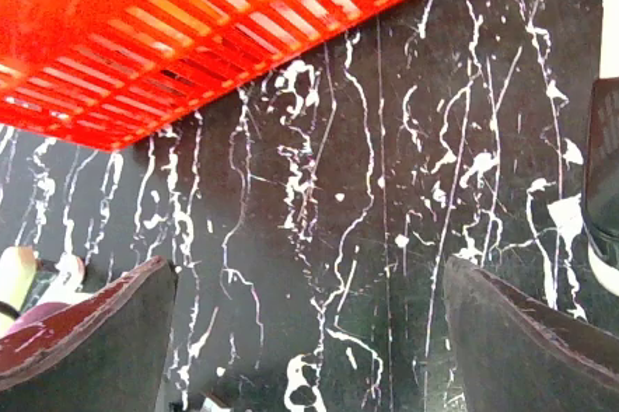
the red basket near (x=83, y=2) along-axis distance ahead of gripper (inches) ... 7.1
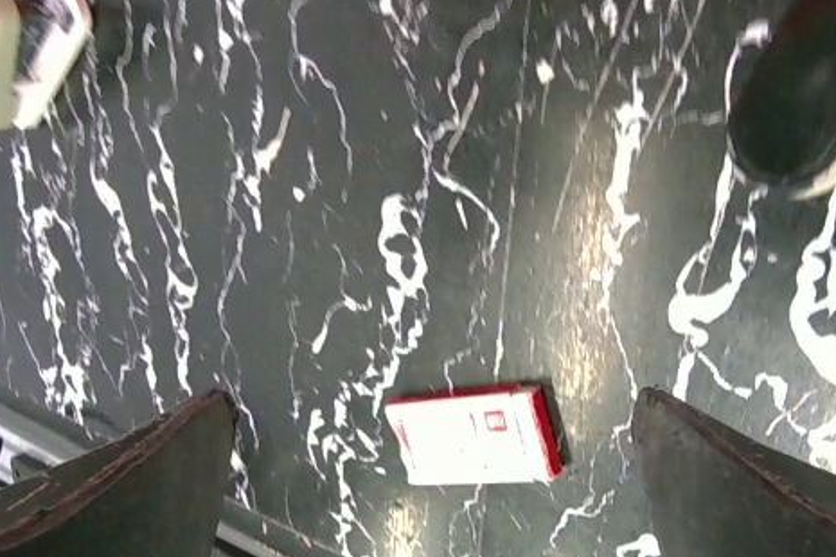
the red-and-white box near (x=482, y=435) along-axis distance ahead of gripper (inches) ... 2.9
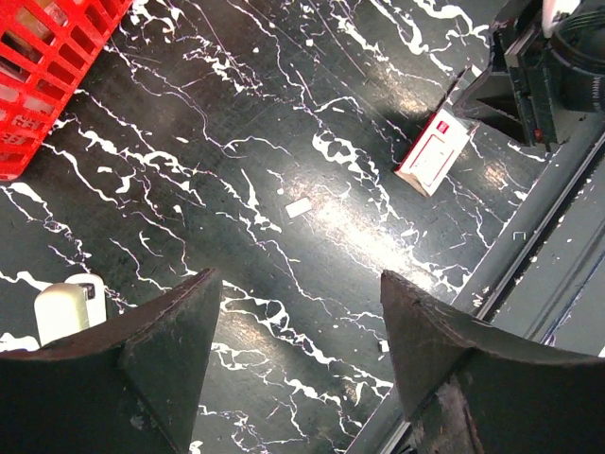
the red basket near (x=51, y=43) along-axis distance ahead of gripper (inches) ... 6.4
